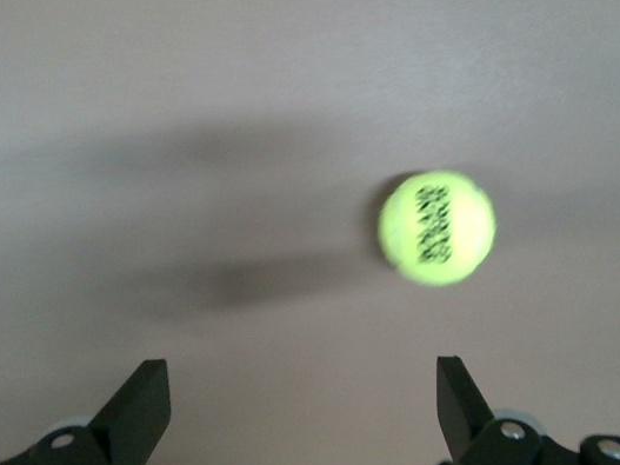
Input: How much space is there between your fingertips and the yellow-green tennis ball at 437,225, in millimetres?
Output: 125 millimetres
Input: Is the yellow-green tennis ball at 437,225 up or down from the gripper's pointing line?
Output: up
